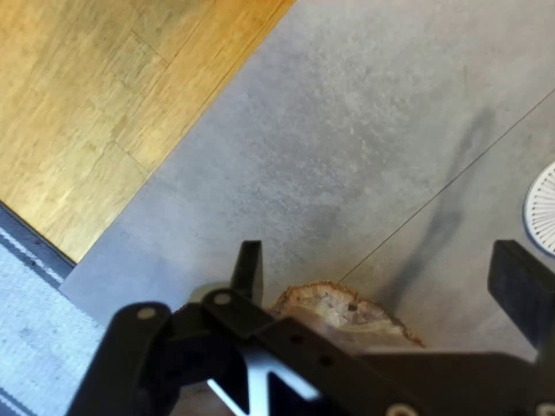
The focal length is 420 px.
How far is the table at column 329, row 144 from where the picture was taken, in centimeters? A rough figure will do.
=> Approx. 41 centimetres.
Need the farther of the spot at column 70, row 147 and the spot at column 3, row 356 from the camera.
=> The spot at column 3, row 356.
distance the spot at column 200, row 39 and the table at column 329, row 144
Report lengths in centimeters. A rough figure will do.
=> Approx. 89 centimetres.
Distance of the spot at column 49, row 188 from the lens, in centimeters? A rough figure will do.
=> Approx. 137 centimetres.
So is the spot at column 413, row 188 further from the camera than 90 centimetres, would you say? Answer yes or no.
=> No.
